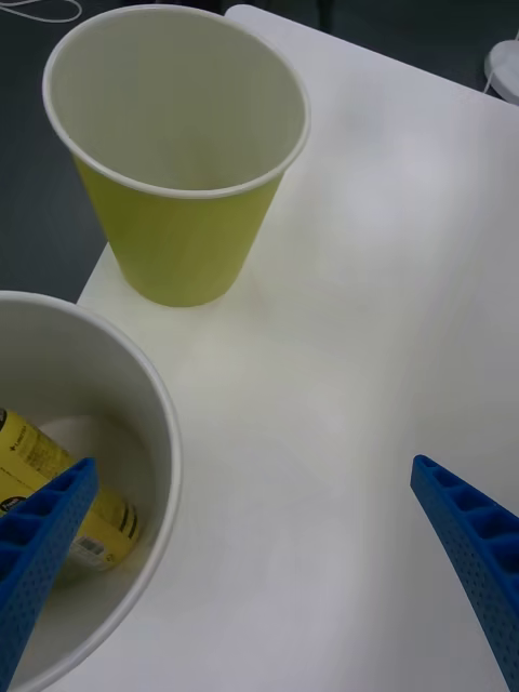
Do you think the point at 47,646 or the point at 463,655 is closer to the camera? The point at 47,646
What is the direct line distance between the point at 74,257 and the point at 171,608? 1.150m
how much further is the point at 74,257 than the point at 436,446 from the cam 0.790m
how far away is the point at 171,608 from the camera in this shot 0.402m
